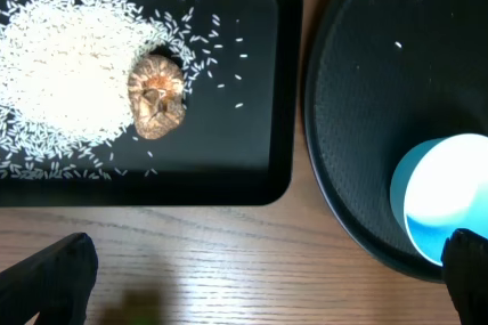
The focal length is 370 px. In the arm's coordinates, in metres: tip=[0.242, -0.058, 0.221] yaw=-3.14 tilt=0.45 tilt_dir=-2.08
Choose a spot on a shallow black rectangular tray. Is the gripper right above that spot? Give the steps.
Shallow black rectangular tray: at (224, 159)
Going straight down, the gripper lands at: (207, 141)
Error right in the picture ≈ 0.014 m
Error up in the picture ≈ -0.016 m
Picture right, in the arm's axes = (cos(yaw), sin(yaw)) = (cos(-3.14), sin(-3.14)) = (-1.000, -0.002)
Picture up, in the arm's axes = (-sin(yaw), cos(yaw)) = (0.002, -1.000)
Move = error right * picture right + error up * picture up = 0.014 * (-1.000, -0.002) + (-0.016) * (0.002, -1.000) = (-0.014, 0.016) m
Target = tip + move = (0.242, -0.058) + (-0.014, 0.016) = (0.228, -0.042) m
Distance to move = sqrt((-0.014)^2 + 0.016^2) = 0.021 m
Lined up (within 0.02 m)? 0.021 >= 0.02, so no
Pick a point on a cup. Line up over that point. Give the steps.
Cup: at (456, 184)
Going straight down, the gripper lands at: (207, 141)
Error right in the picture ≈ 0.239 m
Error up in the picture ≈ -0.045 m
Picture right, in the arm's axes = (cos(yaw), sin(yaw)) = (cos(-3.14), sin(-3.14)) = (-1.000, -0.002)
Picture up, in the arm's axes = (-sin(yaw), cos(yaw)) = (0.002, -1.000)
Move = error right * picture right + error up * picture up = 0.239 * (-1.000, -0.002) + (-0.045) * (0.002, -1.000) = (-0.239, 0.045) m
Target = tip + move = (0.242, -0.058) + (-0.239, 0.045) = (0.003, -0.013) m
Distance to move = sqrt((-0.239)^2 + 0.045^2) = 0.243 m
Lined up to begin with (within 0.02 m)? 0.243 >= 0.02, so no
